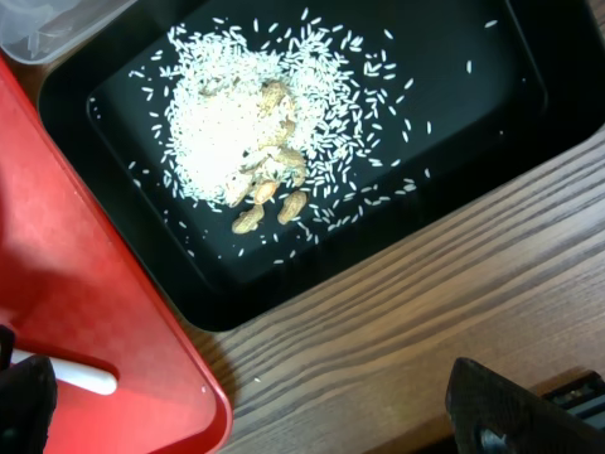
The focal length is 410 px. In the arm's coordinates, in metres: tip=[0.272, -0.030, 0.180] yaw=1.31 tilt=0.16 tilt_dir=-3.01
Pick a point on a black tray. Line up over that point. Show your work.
Black tray: at (513, 112)
Spot straight below the gripper: (269, 200)
Error right in the picture ≈ 0.147 m
Error up in the picture ≈ 0.058 m
Picture right, in the arm's axes = (cos(yaw), sin(yaw)) = (cos(1.31), sin(1.31)) = (0.258, 0.966)
Picture up, in the arm's axes = (-sin(yaw), cos(yaw)) = (-0.966, 0.258)
Move = error right × picture right + error up × picture up = 0.147 × (0.258, 0.966) + 0.058 × (-0.966, 0.258) = (-0.018, 0.157) m
Goal = tip + move = (0.272, -0.030) + (-0.018, 0.157) = (0.254, 0.127) m
Distance to move = √((-0.018)² + 0.157²) = 0.158 m
Already lined up (within 0.02 m)? 0.158 ≥ 0.02, so no
